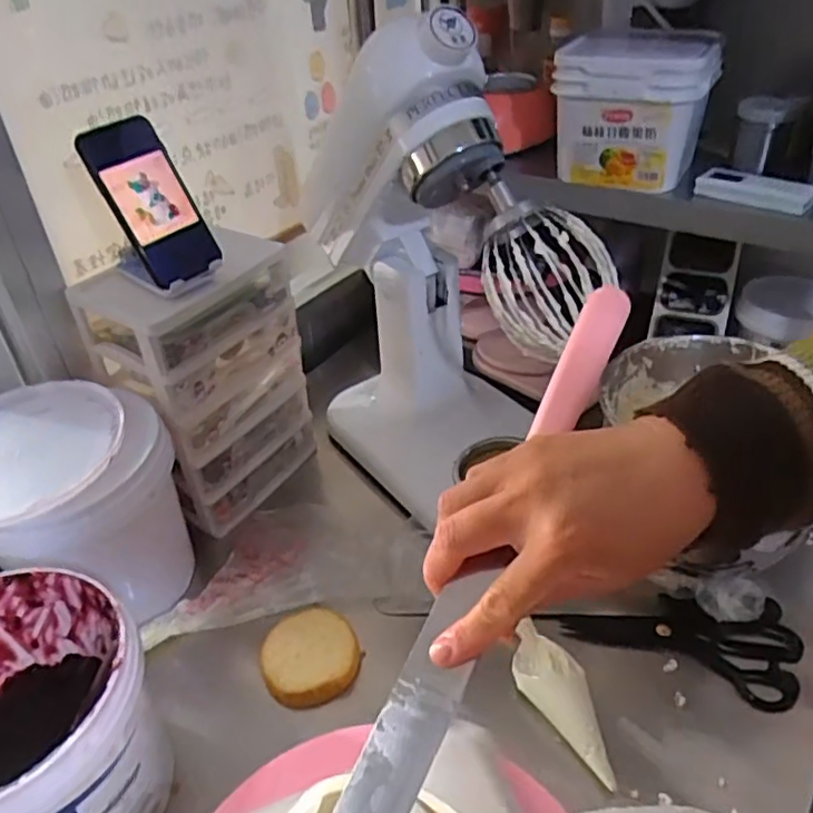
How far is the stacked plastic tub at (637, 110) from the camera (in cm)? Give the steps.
Opposite edges: (552, 74), (721, 74)
Physical span across the line of sight ≈ 20.5 cm
Span in the image = 721 − 552 = 169 px
Focal length ≈ 690 px
Distance = focal length × physical span ÷ span in the image = 690 × 20.5 ÷ 169 = 83.7 cm
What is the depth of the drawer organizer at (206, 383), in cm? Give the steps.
Opposite edges: (113, 268), (220, 538)
Physical span across the line of sight ≈ 34.7 cm
Span in the image = √((220 − 113)² + (538 − 268)²) = 290 px
Distance = focal length × physical span ÷ span in the image = 690 × 34.7 ÷ 290 = 82.6 cm
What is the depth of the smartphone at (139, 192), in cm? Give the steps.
Opposite edges: (106, 124), (193, 279)
Physical span across the line of sight ≈ 17.4 cm
Span in the image = √((193 − 106)² + (279 − 124)²) = 178 px
Distance = focal length × physical span ÷ span in the image = 690 × 17.4 ÷ 178 = 67.4 cm
